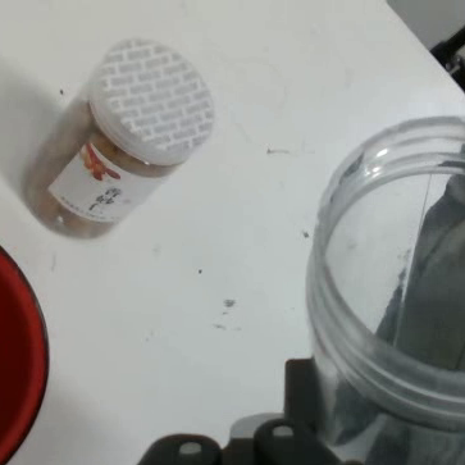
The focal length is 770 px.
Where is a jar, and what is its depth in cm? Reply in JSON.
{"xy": [141, 114], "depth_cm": 38.9}
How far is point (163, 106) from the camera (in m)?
0.400
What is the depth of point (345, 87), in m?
0.684
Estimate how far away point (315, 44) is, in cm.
68.0
